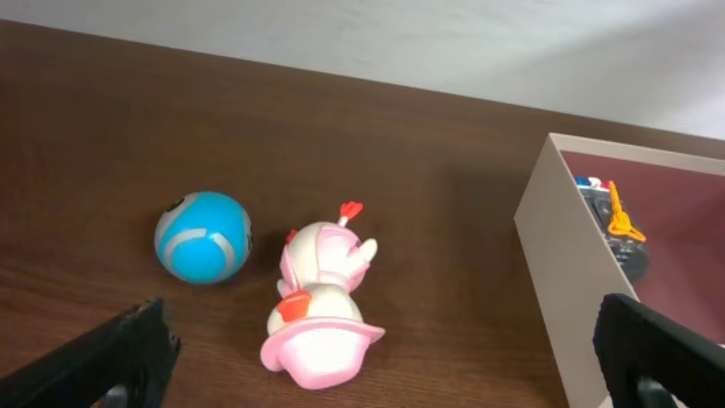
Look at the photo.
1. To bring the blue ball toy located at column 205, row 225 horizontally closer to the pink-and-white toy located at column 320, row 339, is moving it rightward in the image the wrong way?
no
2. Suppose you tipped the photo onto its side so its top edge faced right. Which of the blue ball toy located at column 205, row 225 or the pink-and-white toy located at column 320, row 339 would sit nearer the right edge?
the blue ball toy
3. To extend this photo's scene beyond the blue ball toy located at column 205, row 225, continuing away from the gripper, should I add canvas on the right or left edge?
left
